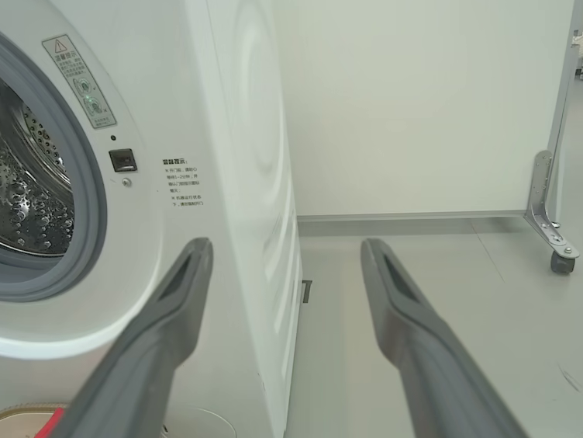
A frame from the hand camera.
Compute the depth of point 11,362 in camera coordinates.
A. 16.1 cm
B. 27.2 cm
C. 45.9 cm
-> C
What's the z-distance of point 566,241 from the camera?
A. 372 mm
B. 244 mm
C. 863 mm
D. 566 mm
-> C
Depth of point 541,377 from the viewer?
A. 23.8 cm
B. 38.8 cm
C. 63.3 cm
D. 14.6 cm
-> C
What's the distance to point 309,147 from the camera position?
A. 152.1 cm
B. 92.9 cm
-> B
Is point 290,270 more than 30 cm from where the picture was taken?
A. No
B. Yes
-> B
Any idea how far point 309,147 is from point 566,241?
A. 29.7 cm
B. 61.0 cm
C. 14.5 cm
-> B
